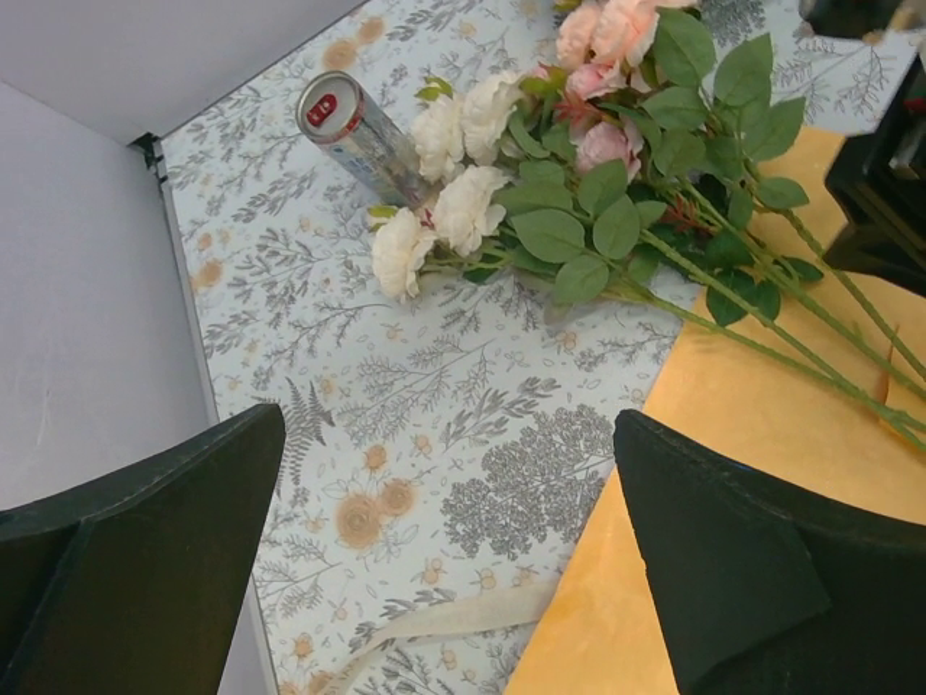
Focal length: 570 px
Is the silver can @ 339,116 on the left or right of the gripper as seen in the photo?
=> left
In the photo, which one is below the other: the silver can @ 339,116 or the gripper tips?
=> the gripper tips
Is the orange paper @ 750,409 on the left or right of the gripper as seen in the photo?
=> right
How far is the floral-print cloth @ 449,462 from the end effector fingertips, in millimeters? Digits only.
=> 319
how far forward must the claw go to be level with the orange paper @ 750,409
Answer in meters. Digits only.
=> 0.136
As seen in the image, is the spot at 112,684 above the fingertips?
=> no
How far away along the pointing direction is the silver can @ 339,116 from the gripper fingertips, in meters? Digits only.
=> 0.291
